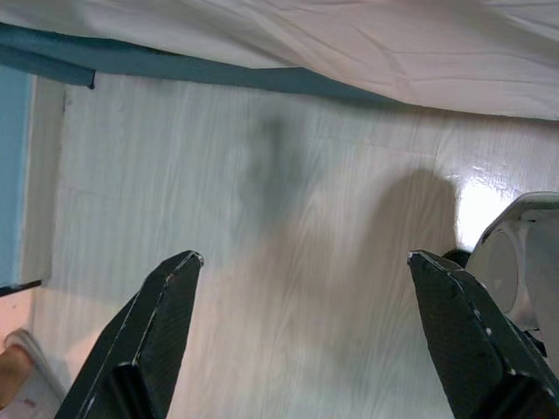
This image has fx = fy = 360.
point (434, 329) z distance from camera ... 0.096 meters.
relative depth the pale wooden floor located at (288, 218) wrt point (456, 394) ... 0.548 meters.
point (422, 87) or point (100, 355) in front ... Point (100, 355).
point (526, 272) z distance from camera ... 0.240 meters.
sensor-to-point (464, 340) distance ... 0.079 meters.
